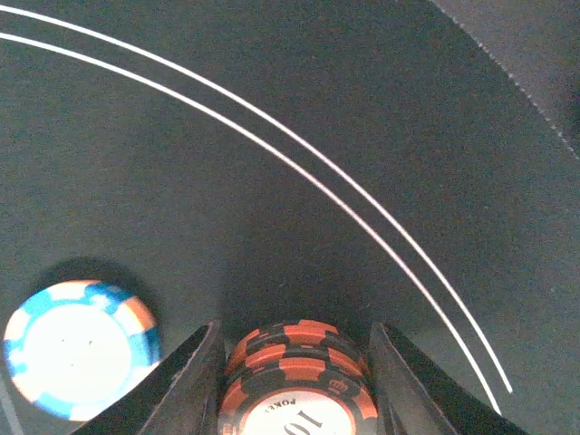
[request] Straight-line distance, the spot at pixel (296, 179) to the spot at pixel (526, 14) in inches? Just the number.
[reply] 2.8
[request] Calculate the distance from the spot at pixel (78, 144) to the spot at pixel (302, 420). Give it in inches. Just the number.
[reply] 3.6
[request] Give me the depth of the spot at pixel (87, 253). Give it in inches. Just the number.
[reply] 3.9
